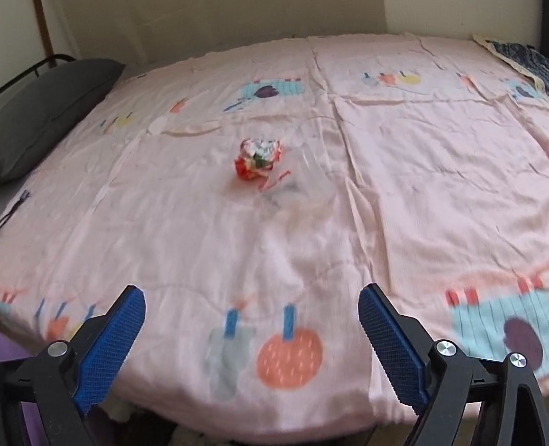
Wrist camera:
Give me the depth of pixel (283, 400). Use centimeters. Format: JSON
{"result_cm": 16.5}
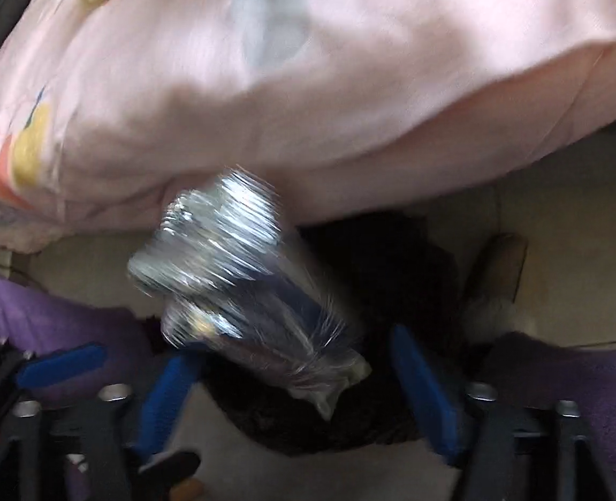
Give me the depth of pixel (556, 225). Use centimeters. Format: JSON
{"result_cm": 35.4}
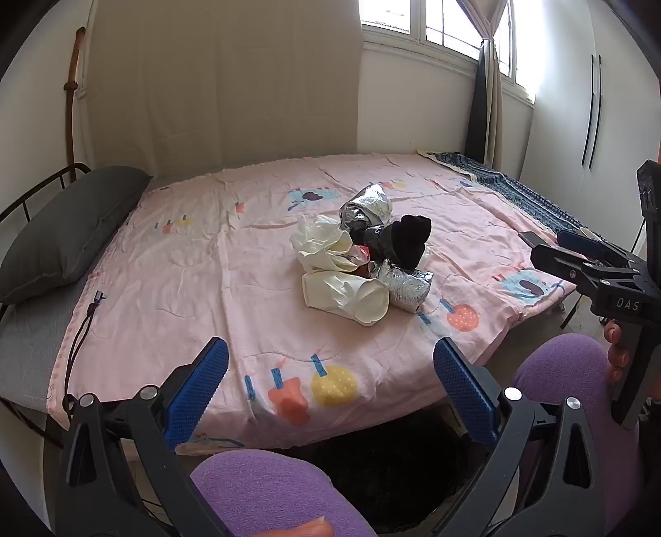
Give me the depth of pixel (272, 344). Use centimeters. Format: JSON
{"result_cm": 26.9}
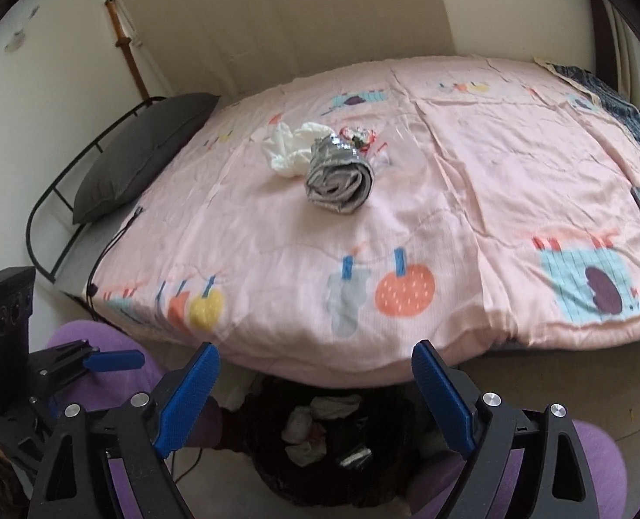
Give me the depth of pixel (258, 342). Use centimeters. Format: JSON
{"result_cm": 21.8}
